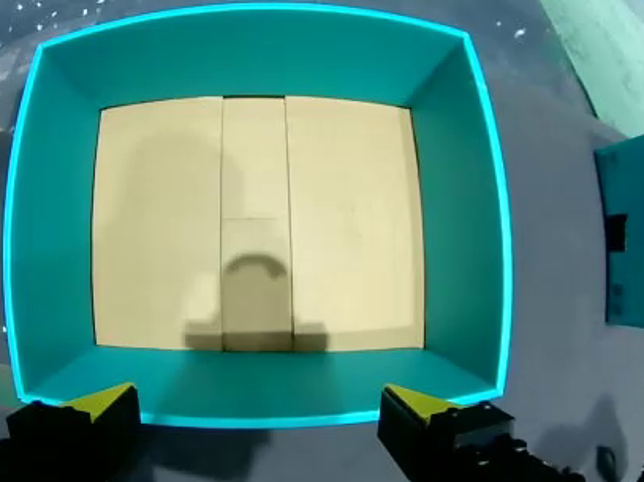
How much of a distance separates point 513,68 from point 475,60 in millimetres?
267

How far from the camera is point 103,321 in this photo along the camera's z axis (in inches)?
11.29

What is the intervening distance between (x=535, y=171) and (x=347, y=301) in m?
0.329

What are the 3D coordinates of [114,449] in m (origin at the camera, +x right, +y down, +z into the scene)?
(-0.060, 0.061, 0.071)

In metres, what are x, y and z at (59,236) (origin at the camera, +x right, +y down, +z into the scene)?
(-0.230, -0.010, 0.231)

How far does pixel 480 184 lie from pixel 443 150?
67 millimetres

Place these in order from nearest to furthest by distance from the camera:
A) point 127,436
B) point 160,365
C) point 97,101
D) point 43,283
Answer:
point 127,436 → point 43,283 → point 160,365 → point 97,101

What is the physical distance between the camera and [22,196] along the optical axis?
17.6cm

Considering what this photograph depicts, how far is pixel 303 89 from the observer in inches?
12.83

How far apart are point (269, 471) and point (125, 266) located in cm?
27.7

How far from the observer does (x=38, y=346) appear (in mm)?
183

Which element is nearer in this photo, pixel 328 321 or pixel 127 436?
pixel 127 436

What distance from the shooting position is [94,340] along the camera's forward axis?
281 mm

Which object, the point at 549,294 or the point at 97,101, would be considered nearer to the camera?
the point at 97,101

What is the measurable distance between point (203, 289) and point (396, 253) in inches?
7.84

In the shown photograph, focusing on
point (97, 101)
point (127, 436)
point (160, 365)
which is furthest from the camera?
point (97, 101)

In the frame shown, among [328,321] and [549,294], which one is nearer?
[328,321]

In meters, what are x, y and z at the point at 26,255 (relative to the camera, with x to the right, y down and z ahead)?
(-0.221, 0.005, 0.180)

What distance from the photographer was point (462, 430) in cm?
6.5

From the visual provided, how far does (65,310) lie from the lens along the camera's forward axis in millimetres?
233

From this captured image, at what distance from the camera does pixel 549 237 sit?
395mm

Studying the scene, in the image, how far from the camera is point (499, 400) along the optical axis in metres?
0.365

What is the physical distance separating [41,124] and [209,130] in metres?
0.170
